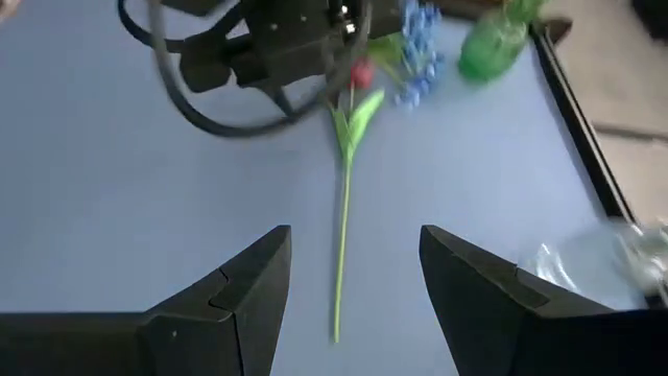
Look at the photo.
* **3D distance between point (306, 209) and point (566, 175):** 0.340m
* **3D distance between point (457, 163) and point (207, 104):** 0.295m
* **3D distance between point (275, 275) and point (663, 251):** 0.311m
